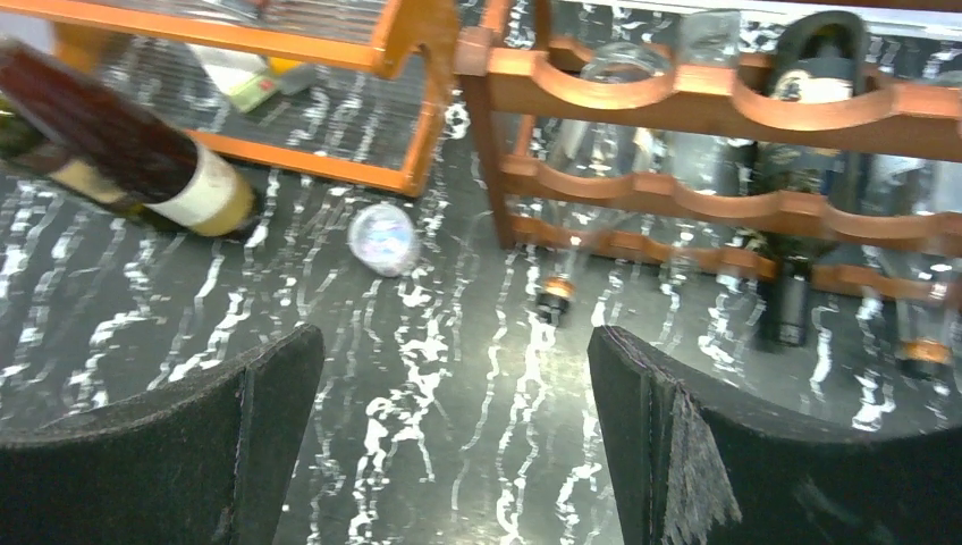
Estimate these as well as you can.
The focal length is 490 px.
**Check whether the end effector's approach axis comes within 3 centimetres of the rack at <376, 42>.
(1) Yes (2) No**
(2) No

**Camera distance of the rack at <376, 42>?
(1) 36.9 centimetres (2) 71.1 centimetres**
(1) 36.9 centimetres

